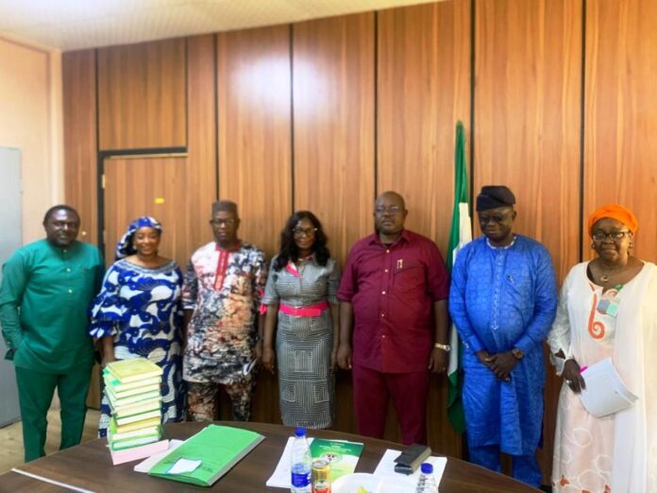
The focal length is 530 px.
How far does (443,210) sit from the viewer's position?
3.35m

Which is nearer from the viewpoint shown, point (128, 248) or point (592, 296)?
point (592, 296)

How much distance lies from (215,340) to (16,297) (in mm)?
1232

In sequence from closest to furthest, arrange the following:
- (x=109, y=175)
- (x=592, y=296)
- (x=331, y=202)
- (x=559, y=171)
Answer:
(x=592, y=296), (x=559, y=171), (x=331, y=202), (x=109, y=175)

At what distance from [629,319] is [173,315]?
2469 millimetres

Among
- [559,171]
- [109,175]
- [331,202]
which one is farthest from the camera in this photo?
[109,175]

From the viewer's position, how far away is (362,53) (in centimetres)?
350

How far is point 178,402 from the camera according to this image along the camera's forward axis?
11.2 feet

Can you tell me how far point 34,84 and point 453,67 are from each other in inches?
132

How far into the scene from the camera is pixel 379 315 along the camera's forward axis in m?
2.96

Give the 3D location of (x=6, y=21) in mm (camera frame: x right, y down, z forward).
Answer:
(-2271, -1586, 3717)

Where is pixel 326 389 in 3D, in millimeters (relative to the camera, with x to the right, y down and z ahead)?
(-14, 863, 3184)

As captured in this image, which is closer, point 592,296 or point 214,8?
point 592,296

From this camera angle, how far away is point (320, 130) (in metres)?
3.64

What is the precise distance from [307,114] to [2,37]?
2.47m

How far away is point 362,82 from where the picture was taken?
11.5 ft

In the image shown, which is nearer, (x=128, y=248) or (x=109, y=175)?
(x=128, y=248)

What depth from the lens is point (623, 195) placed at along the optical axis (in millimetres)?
2953

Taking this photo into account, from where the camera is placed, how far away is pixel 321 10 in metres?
3.46

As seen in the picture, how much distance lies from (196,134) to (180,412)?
2.00 meters

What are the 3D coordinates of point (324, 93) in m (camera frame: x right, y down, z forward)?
(-0.03, -1.05, 3.62)

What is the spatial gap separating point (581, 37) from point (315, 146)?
1.74 m

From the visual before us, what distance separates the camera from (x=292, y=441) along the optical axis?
76.8 inches
